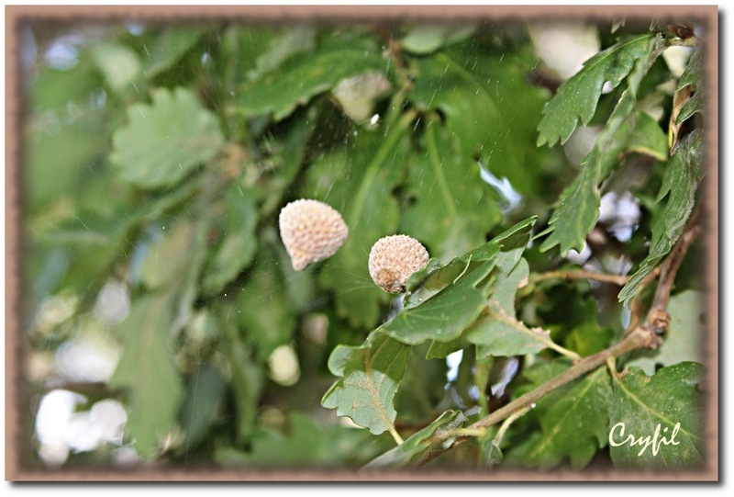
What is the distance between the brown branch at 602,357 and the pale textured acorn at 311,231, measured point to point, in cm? 8.0
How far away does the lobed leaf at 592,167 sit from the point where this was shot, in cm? 25.8
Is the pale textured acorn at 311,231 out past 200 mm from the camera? Yes.
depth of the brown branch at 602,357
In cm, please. 28.8
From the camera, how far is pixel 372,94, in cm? 31.5
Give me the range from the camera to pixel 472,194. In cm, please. 30.1
